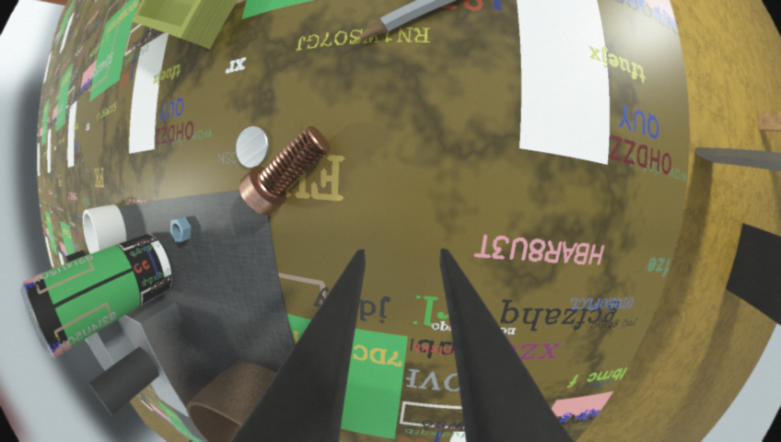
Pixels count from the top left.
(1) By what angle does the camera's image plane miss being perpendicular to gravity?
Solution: 16°.
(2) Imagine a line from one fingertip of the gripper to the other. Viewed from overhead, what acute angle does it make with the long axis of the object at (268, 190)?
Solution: 34°.
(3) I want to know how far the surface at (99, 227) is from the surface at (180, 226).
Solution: 0.13 metres.
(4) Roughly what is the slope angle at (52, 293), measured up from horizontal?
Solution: 90°.
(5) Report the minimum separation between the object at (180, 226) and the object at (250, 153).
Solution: 0.07 metres.
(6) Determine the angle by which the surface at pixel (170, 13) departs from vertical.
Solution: 90°.
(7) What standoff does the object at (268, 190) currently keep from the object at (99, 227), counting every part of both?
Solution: 0.20 metres.
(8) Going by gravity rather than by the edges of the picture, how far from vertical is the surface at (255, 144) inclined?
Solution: 90°.
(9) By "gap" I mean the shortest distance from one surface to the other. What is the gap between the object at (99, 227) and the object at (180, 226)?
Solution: 0.11 metres.
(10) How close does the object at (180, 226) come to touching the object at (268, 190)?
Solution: 0.08 metres.
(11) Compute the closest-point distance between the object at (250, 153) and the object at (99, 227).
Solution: 0.19 metres.
